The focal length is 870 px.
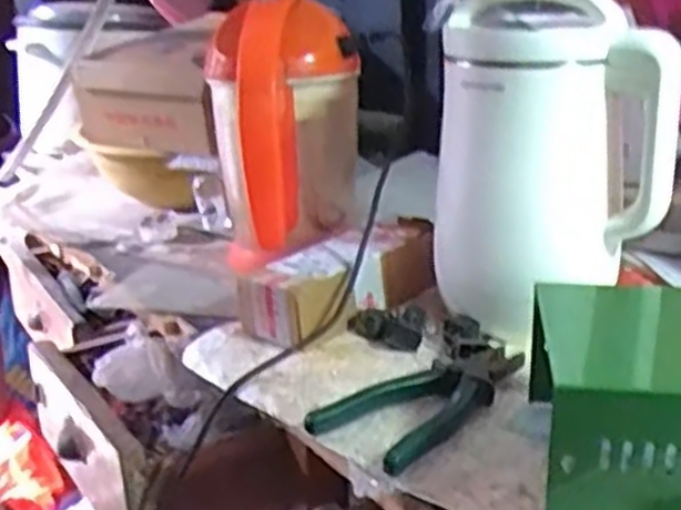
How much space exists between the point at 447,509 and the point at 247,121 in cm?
45.1

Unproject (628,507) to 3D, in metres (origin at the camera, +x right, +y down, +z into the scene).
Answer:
(0.175, 0.154, 0.530)

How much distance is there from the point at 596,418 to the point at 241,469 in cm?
38.3

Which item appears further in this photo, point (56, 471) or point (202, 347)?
point (56, 471)

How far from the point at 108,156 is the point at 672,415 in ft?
2.571

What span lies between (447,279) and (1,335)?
131.6 centimetres

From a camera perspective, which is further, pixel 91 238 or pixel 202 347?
pixel 91 238

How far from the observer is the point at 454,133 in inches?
29.96

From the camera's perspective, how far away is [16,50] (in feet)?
4.736

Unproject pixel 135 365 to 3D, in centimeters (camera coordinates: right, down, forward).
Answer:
(-19.5, 10.5, 83.1)

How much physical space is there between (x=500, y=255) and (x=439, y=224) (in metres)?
0.064

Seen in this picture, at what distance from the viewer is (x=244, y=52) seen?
819mm

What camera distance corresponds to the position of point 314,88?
90.0 centimetres

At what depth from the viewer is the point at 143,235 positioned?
1.057 metres

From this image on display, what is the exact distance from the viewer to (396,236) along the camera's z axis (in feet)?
2.875

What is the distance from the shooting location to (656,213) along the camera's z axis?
2.331 feet

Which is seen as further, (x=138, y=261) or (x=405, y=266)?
(x=138, y=261)

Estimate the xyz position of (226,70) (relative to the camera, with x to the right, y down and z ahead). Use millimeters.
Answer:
(-120, -195, 913)

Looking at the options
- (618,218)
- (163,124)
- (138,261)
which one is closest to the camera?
(618,218)

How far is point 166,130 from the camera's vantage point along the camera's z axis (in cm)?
113.5

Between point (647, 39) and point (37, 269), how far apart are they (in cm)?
91.3

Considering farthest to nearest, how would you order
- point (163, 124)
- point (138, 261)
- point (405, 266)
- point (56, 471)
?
point (56, 471) > point (163, 124) > point (138, 261) > point (405, 266)

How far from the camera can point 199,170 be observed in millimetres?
1100
